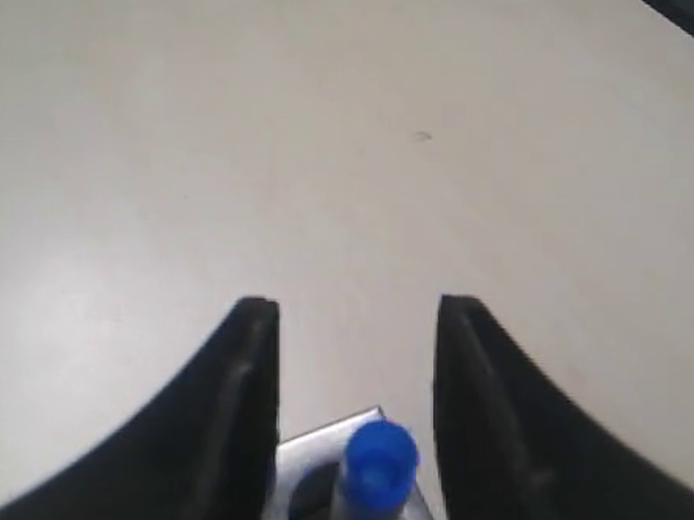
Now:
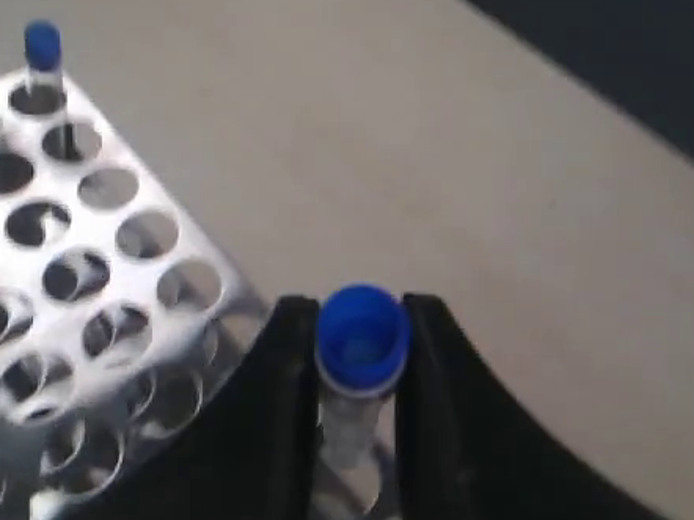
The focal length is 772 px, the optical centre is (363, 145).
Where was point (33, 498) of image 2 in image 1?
out of view
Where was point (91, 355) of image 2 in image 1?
out of view
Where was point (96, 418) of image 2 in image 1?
out of view
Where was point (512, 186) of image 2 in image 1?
out of view
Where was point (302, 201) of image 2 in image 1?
out of view
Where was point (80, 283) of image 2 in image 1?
out of view
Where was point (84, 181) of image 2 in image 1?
out of view
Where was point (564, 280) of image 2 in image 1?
out of view
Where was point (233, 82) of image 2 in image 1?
[617, 357]
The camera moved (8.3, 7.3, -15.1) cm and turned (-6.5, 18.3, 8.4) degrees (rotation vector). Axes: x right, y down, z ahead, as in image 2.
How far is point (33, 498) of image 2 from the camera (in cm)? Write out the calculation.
In image 1: out of view, so can't triangulate
Depth ≈ 20.8 cm
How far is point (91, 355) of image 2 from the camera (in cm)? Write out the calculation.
In image 1: out of view, so can't triangulate
Depth ≈ 24.1 cm
